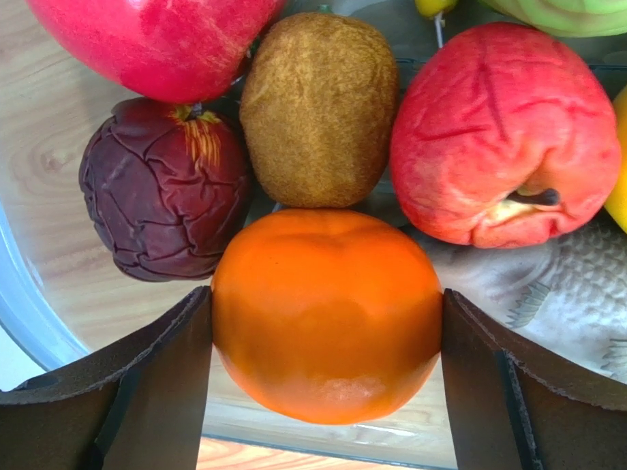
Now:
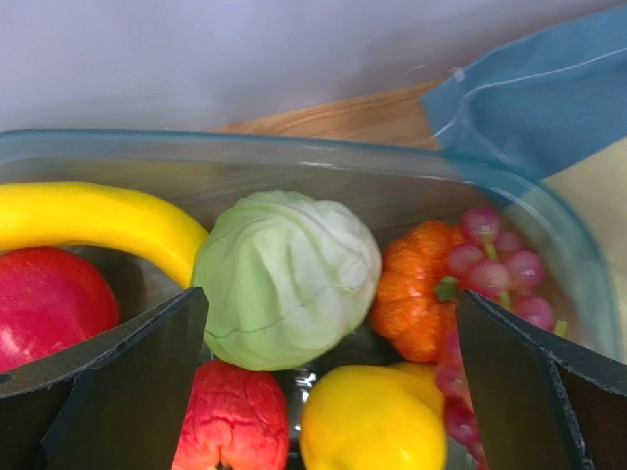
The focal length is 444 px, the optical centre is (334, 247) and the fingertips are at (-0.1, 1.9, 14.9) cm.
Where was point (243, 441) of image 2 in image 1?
[589, 142]
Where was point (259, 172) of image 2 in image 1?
out of view
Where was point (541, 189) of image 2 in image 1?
out of view
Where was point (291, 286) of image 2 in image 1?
out of view
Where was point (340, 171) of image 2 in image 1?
out of view
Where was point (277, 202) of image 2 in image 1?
out of view
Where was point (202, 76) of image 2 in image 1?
out of view
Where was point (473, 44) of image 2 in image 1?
out of view
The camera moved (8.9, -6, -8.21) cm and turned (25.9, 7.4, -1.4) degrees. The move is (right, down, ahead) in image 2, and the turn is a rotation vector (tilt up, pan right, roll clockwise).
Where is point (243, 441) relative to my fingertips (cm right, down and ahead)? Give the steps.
In image 1: (589, 142)
Lens distortion: small
Corrected for the turn = (589, 142) rotated by (-25.9, -7.4, 1.4) degrees = (517, 352)
Parallax in x = 517 − 243 = 274 px
Pixels from centre = 517 − 334 = 183 px
Depth = (focal length × move right − pixels from centre × move ahead) / parallax = (444 × 8.9 − 183 × (-8.21)) / 274 = (3951.6 − (-1502.43)) / 274 = 5454.03 / 274 = 19.9 cm
Right of the camera = (x − centre x) × depth / focal length = (243 − 334) × 19.9 / 444 = -4.1 cm
Down from the camera = (y − centre y) × depth / focal length = (441 − 247) × 19.9 / 444 = 8.7 cm
Offset = (right, down, depth) − fingertips = (-4.1, 8.7, 19.9) − (-0.1, 1.9, 14.9) = (-4.0, 6.8, 5.0) cm
Would the fingertips close on that exact spot? no
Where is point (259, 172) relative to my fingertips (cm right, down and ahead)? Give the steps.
In image 1: out of view, so can't triangulate
Depth ≈ 28.7 cm
Right of the camera = (x − centre x) × depth / focal length = (259 − 334) × 28.7 / 444 = -4.8 cm
Down from the camera = (y − centre y) × depth / focal length = (172 − 247) × 28.7 / 444 = -4.8 cm
Offset = (right, down, depth) − fingertips = (-4.8, -4.8, 28.7) − (-0.1, 1.9, 14.9) = (-4.7, -6.7, 13.8) cm
Would the fingertips close on that exact spot? no
